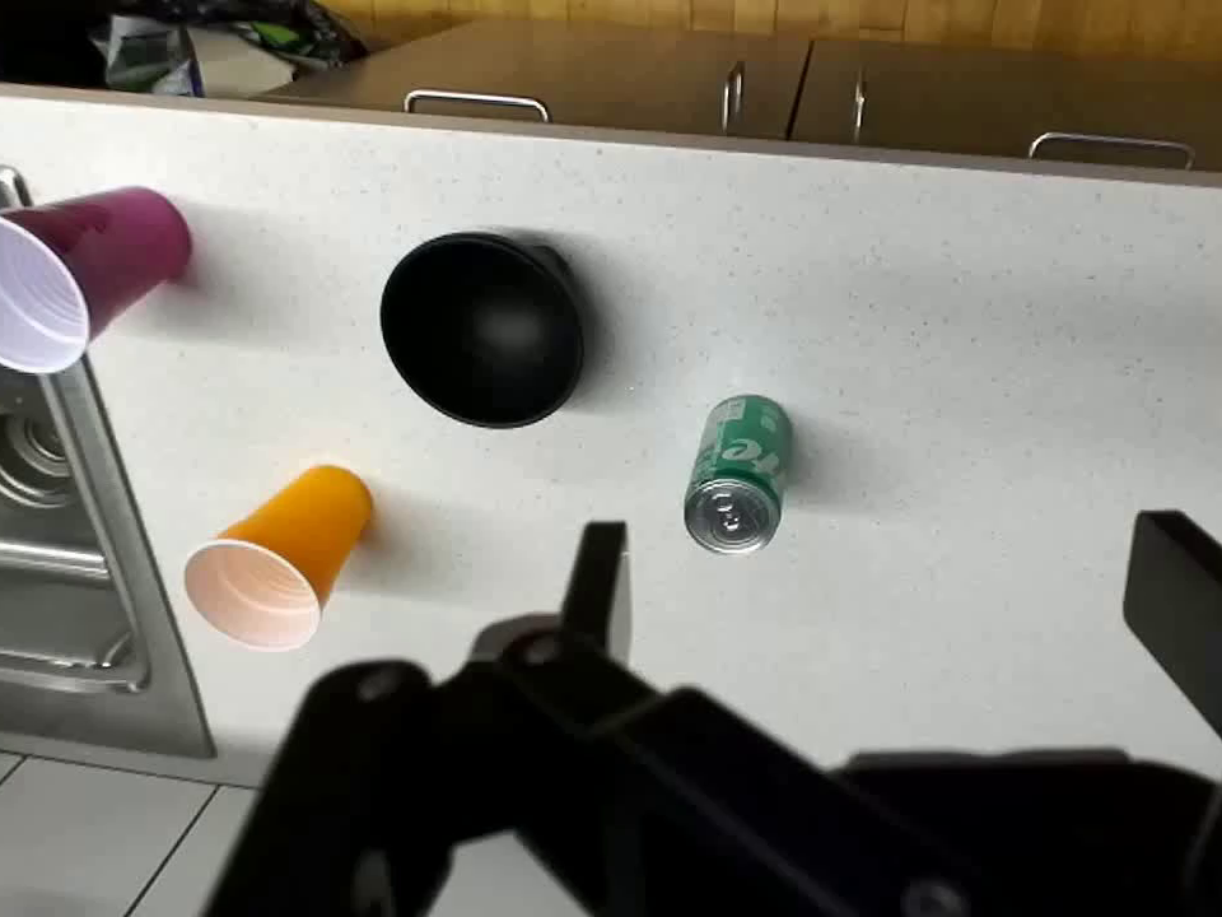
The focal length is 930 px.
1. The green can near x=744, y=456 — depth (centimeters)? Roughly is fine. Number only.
54
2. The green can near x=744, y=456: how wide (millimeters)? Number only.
54
